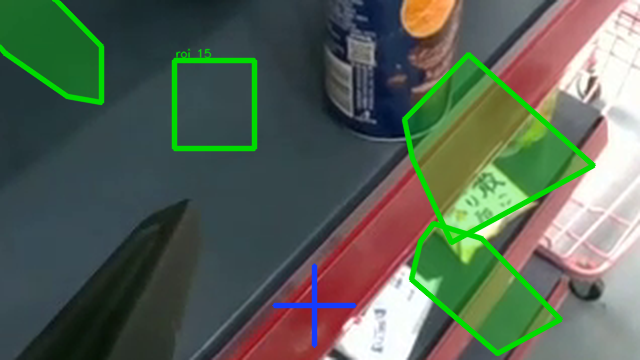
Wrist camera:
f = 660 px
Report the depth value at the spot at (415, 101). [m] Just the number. 0.331
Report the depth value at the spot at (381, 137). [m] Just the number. 0.345
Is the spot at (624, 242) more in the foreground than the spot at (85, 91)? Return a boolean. false
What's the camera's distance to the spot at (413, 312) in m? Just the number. 0.715
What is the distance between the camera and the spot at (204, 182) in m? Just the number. 0.335
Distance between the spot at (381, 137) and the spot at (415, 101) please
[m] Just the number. 0.027
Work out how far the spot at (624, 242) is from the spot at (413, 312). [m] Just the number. 0.711
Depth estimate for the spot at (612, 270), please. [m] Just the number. 1.309
